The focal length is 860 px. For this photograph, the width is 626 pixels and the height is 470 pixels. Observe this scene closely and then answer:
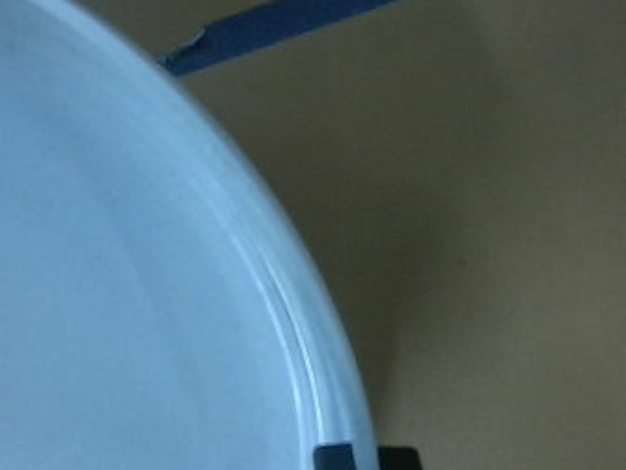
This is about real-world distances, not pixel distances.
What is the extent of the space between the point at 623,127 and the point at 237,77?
96 millimetres

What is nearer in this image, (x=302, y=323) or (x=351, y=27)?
(x=302, y=323)

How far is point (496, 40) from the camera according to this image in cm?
20.7

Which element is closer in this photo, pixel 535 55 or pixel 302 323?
pixel 302 323

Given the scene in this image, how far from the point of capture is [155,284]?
186 millimetres

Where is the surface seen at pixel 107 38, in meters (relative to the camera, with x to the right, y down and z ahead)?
(-0.038, -0.036, 0.157)

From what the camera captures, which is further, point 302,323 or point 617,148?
point 617,148

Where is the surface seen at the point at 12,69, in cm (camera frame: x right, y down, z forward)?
(-5.8, -3.2, 16.3)

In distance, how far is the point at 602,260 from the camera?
0.720ft

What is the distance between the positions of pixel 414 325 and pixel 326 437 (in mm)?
63

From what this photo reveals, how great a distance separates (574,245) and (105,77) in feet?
0.409

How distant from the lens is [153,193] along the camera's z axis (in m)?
0.175

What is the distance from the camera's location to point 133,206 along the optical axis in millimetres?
179

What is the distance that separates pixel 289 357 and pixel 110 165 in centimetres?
5.3

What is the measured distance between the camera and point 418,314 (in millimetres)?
227

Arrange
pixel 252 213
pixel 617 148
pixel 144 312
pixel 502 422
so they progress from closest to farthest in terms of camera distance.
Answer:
pixel 252 213, pixel 144 312, pixel 617 148, pixel 502 422

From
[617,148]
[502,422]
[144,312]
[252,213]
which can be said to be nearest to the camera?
[252,213]

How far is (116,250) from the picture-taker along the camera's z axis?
18.6 cm

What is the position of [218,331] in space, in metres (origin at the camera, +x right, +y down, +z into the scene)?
(-0.020, 0.020, 0.181)

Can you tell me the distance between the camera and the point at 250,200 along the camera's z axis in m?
0.169

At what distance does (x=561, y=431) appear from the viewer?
23.3cm

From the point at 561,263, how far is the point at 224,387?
3.67 inches

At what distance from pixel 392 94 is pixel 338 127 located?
1.6 cm
